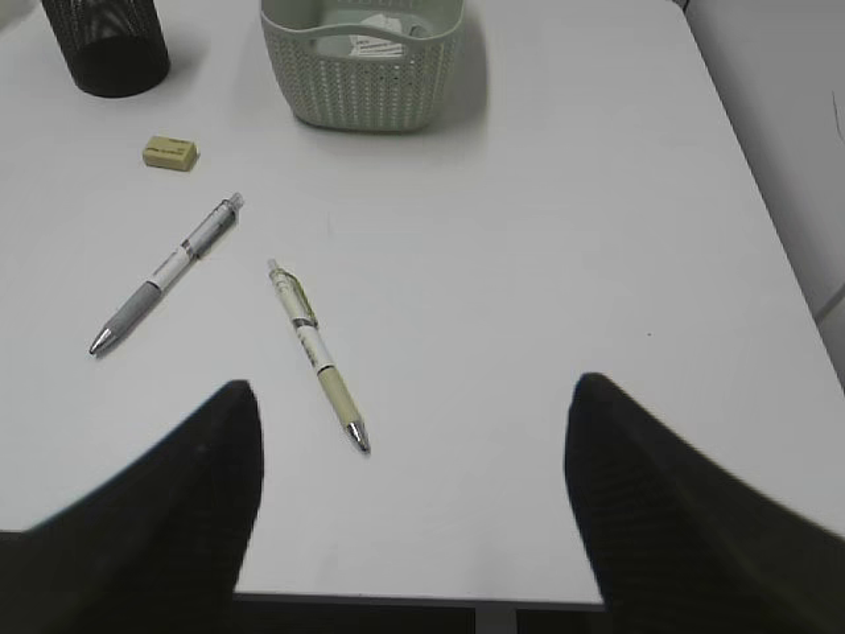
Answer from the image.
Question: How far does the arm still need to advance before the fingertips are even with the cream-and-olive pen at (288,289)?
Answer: 10.8 inches

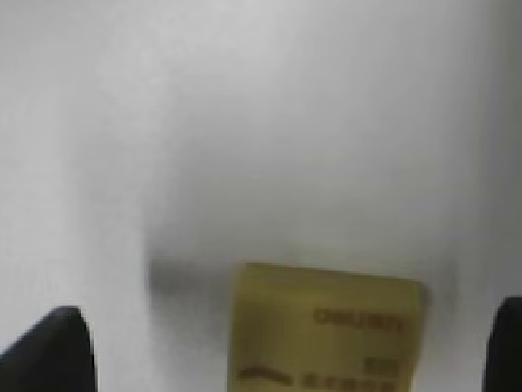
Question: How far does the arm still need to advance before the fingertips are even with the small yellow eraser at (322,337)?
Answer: 0.3 inches

